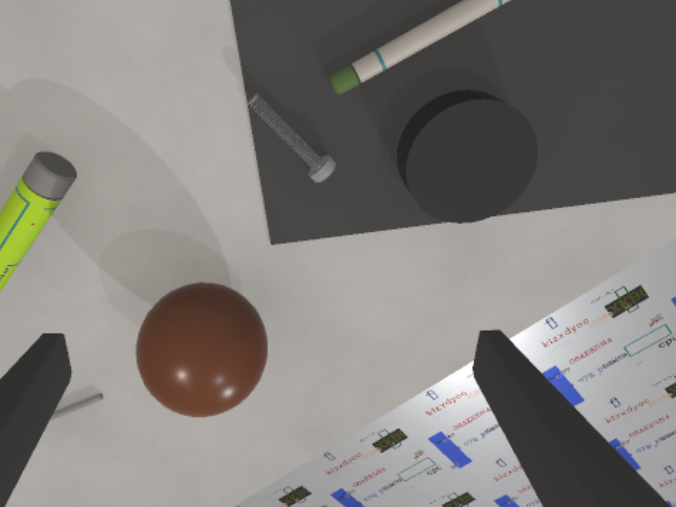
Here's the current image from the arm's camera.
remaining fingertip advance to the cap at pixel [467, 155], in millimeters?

109 millimeters

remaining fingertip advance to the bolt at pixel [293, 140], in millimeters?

118 millimeters

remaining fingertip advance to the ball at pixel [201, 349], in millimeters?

79 millimeters

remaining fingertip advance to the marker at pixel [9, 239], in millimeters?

112 millimeters

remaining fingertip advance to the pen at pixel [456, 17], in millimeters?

116 millimeters

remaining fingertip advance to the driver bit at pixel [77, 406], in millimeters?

129 millimeters

